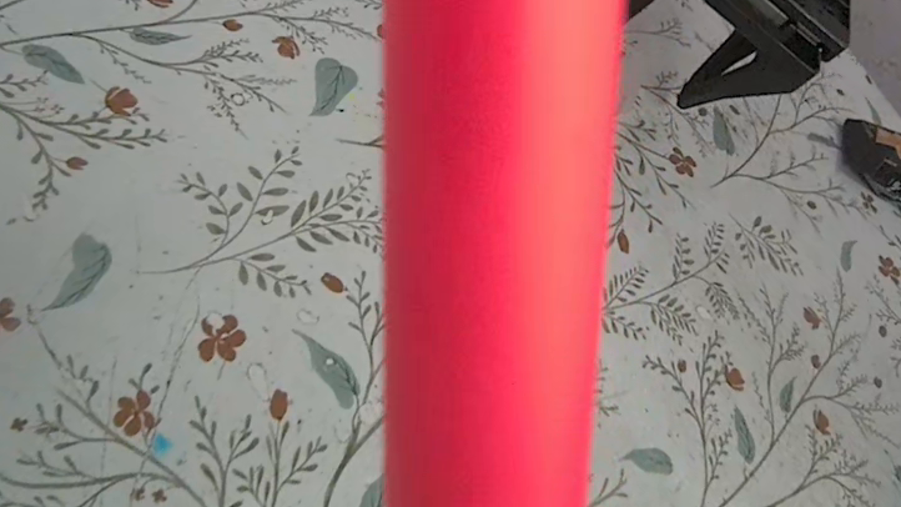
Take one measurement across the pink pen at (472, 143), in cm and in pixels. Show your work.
Real size ≈ 1.6 cm
Endpoints: (384, 142), (615, 145)
Size in pixels = √((615 − 384)² + (145 − 142)²) = 231 px
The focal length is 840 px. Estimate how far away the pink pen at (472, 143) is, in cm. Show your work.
Depth = focal length × real size ÷ size in pixels = 840 × 1.6 ÷ 231 = 5.8 cm
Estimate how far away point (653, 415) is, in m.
0.37
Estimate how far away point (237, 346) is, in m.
0.29
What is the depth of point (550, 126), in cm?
5.4
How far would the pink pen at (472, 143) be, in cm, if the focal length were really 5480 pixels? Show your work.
Depth = focal length × real size ÷ size in pixels = 5480 × 1.6 ÷ 231 = 38.0 cm
